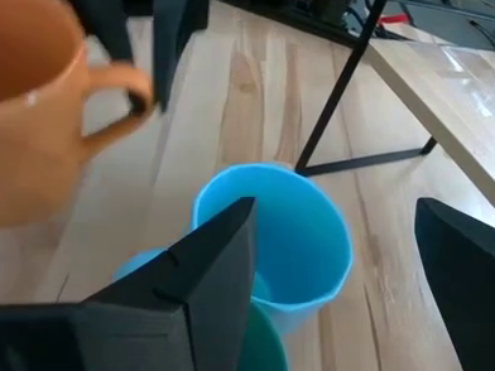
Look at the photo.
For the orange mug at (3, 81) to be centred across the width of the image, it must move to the right.
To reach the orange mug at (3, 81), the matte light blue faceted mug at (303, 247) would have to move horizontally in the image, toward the left.
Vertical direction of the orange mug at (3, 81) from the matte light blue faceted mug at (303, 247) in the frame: up
